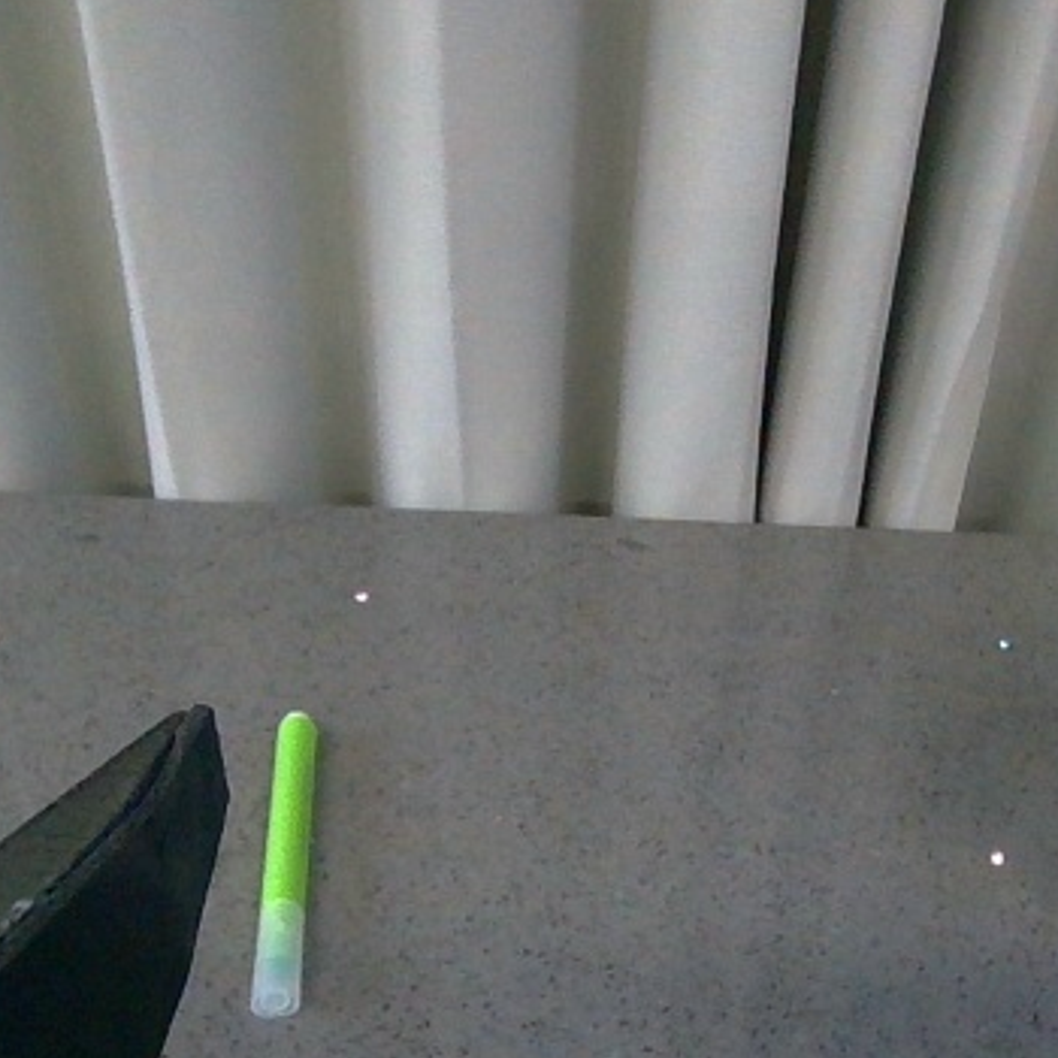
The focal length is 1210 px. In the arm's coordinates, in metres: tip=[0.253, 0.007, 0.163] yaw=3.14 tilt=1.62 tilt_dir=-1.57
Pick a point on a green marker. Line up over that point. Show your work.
Green marker: at (291, 814)
Where the gripper would land: below the picture
Error right in the picture ≈ -0.112 m
Error up in the picture ≈ 0.269 m
Picture right, in the arm's axes = (cos(yaw), sin(yaw)) = (cos(3.14), sin(3.14)) = (-1.000, 0.002)
Picture up, in the arm's axes = (-sin(yaw), cos(yaw)) = (-0.002, -1.000)
Move = error right × picture right + error up × picture up = -0.112 × (-1.000, 0.002) + 0.269 × (-0.002, -1.000) = (0.111, -0.269) m
Goal = tip + move = (0.253, 0.007) + (0.111, -0.269) = (0.364, -0.262) m
Length of the move = √(0.111² + (-0.269)²) = 0.291 m
Lined up to begin with (within 0.02 m)? 0.291 ≥ 0.02, so no
